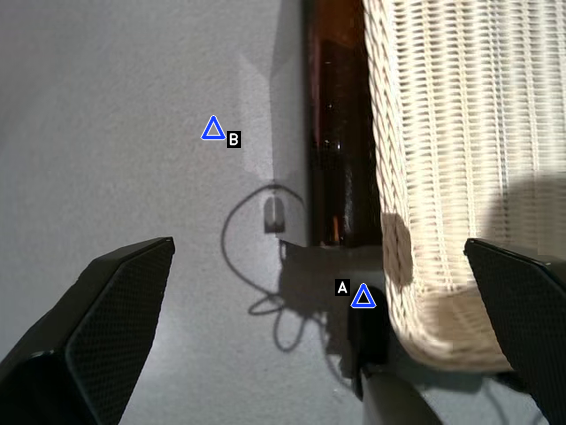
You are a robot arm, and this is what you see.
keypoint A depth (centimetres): 58.3
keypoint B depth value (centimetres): 62.0
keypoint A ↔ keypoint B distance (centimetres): 39.1
